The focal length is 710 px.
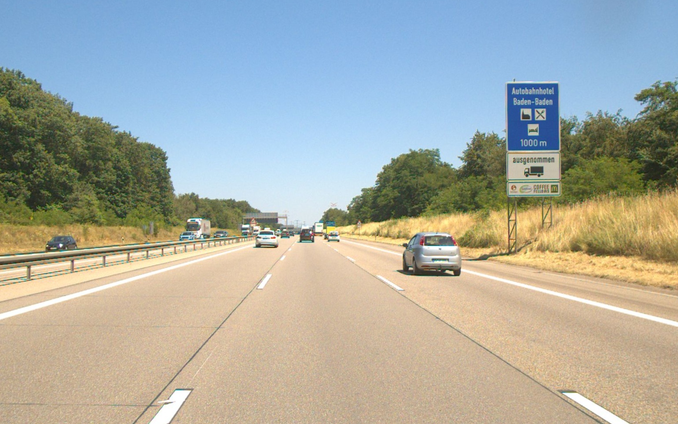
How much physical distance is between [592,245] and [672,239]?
19.5 ft

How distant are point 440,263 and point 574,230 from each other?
40.7ft

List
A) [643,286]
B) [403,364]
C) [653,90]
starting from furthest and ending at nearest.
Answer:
1. [653,90]
2. [643,286]
3. [403,364]

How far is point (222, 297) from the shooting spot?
624 inches

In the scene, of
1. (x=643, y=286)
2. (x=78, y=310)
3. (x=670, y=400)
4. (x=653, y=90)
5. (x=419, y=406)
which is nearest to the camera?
(x=419, y=406)

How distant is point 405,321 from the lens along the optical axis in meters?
12.1

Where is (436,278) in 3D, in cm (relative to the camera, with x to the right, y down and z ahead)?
(313, 204, 2292)

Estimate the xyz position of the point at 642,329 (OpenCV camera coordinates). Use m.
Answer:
(4.80, 1.78, 11.33)

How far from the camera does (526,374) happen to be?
7691 mm

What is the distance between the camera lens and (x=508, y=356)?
8746 mm

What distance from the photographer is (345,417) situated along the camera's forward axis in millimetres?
5948

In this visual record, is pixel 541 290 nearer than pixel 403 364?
No

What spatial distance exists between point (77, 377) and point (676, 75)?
154 ft

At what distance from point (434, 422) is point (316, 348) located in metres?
3.63

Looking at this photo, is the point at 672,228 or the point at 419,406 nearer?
the point at 419,406

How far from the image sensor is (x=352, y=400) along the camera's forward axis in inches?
250

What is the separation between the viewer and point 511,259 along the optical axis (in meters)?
35.0

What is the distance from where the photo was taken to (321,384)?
277 inches

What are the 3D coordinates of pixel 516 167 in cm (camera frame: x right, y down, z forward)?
(969, -229, 3916)

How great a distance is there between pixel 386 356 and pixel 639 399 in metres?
3.01

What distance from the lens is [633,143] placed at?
7552 cm

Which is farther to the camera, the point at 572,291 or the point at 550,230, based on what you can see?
the point at 550,230

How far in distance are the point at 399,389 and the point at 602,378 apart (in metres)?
2.25
